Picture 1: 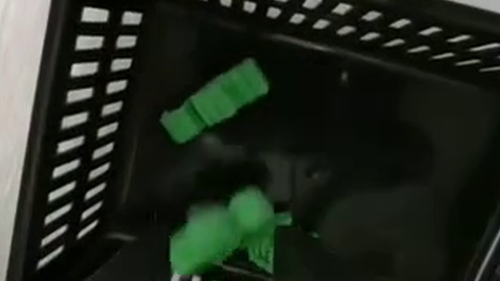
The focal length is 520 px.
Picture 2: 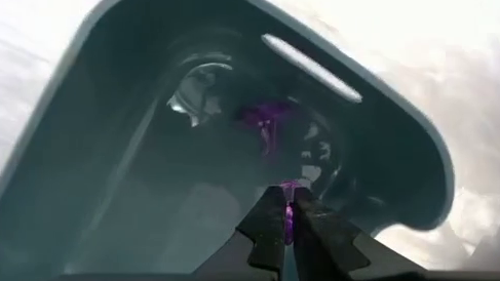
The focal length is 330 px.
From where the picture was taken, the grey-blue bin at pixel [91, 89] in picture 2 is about 9.4 cm away.
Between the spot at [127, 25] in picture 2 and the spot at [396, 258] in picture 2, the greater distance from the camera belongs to the spot at [127, 25] in picture 2.
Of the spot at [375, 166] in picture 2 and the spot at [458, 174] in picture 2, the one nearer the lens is the spot at [375, 166] in picture 2.
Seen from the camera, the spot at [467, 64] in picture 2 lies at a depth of 13.7 cm.
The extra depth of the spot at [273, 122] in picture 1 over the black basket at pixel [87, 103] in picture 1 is 3.7 cm.
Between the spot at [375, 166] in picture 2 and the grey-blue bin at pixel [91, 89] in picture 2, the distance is 9.7 cm.
